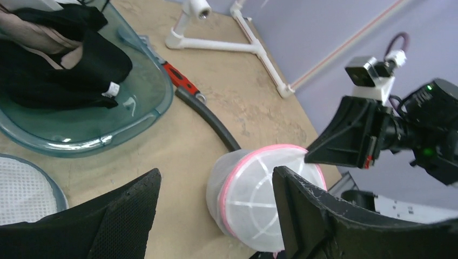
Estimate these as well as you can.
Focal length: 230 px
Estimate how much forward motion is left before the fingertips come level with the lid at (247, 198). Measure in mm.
64 millimetres
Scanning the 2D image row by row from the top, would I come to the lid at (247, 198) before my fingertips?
no
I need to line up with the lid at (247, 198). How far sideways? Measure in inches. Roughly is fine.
right: 1 inch
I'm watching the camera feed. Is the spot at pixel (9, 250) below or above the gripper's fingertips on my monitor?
below
